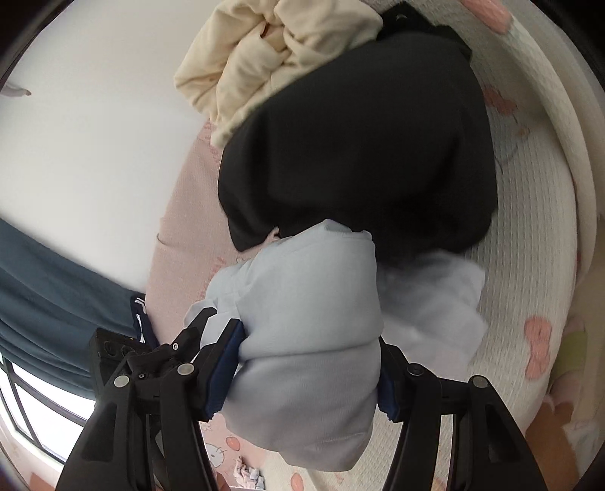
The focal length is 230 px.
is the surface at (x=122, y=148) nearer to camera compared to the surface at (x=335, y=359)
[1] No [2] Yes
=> [1]
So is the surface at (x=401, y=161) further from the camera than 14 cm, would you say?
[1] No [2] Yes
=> [1]
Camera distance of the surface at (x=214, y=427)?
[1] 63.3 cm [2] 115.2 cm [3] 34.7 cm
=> [1]
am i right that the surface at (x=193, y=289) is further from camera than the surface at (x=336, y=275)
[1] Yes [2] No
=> [1]
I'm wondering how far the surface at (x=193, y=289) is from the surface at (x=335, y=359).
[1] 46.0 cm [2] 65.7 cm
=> [2]
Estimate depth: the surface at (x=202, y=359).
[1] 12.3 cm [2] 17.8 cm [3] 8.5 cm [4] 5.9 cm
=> [3]
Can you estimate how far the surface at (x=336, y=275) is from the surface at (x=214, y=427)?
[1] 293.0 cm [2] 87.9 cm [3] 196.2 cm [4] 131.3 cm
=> [2]
